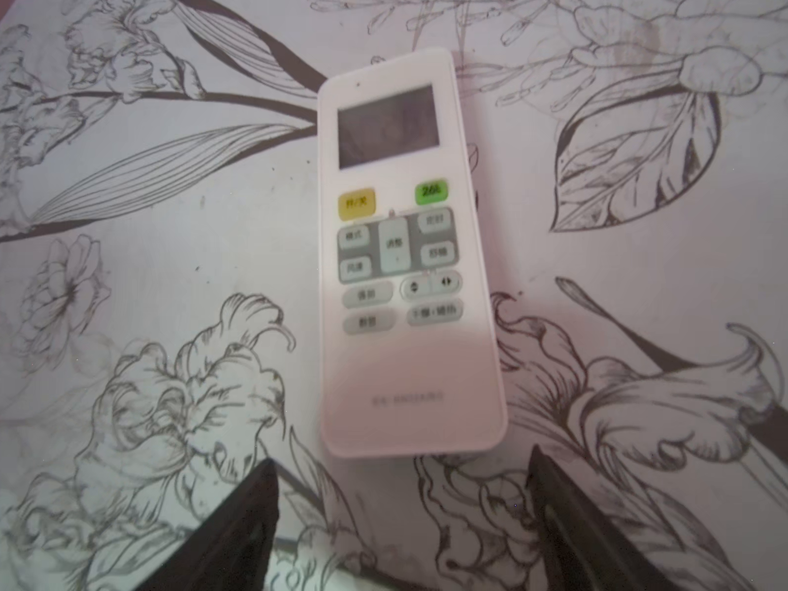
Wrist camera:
The face-up remote: how wide? -> roughly 5.5cm
Distance of the face-up remote from the lens? -> roughly 10.3cm
Please estimate the real-world length of the face-up remote, taking its longest visible dimension. -> roughly 13.2cm
